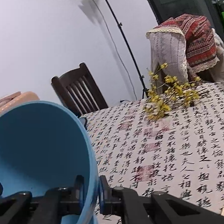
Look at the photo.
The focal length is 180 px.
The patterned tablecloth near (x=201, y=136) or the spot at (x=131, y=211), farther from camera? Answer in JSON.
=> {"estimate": "patterned tablecloth near (x=201, y=136)"}
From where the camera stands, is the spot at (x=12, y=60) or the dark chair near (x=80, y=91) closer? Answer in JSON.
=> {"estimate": "spot at (x=12, y=60)"}
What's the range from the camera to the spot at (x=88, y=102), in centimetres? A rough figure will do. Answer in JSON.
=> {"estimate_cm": 128}
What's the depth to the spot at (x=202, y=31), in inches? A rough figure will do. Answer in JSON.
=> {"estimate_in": 40}
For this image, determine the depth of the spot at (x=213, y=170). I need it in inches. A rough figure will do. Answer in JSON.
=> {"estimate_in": 12}
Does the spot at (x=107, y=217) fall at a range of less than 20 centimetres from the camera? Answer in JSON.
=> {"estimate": false}
